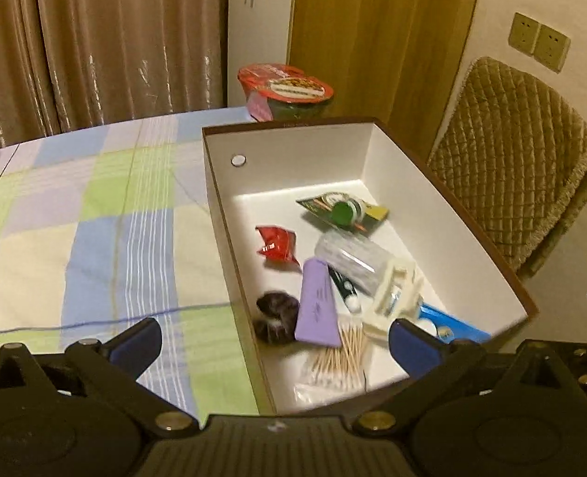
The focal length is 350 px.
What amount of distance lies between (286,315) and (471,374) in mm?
255

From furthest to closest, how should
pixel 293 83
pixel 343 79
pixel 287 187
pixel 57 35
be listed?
pixel 57 35 → pixel 343 79 → pixel 293 83 → pixel 287 187

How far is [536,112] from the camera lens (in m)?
0.57

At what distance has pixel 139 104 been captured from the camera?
1.41m

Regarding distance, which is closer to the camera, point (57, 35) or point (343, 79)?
point (343, 79)

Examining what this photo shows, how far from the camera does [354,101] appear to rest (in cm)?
79.7

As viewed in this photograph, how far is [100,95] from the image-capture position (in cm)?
128.1

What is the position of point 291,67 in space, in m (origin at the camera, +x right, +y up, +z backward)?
(-0.001, 0.342, -0.633)

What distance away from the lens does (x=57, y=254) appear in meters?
0.38

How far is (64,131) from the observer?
1313mm

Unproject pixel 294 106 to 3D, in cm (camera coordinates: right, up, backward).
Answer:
(0.3, 21.1, -53.0)

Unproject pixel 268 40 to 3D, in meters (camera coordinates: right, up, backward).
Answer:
(-0.057, 0.498, -0.772)

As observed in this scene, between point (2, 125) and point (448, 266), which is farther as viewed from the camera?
point (2, 125)

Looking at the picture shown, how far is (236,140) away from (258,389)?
296 mm

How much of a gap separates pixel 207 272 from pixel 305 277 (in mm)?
115

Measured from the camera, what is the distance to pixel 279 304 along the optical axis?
1.091 feet

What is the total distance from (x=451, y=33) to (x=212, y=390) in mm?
937

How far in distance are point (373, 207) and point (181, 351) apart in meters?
0.32

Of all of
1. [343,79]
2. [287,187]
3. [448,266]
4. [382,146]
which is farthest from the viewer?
[343,79]

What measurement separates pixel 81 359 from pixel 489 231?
83.2cm

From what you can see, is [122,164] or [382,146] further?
[122,164]

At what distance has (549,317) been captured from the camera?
26.22 inches

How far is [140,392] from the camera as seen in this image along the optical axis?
67 mm
